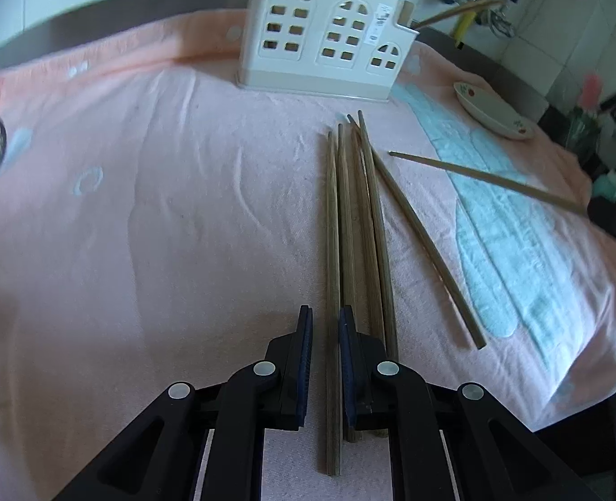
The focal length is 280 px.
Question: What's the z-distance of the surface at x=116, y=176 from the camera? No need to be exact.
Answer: 15 cm

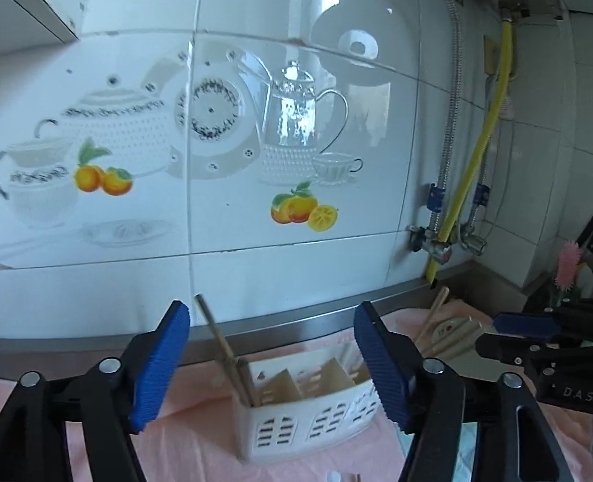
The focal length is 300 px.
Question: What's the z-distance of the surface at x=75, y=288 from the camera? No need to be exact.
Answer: 28 cm

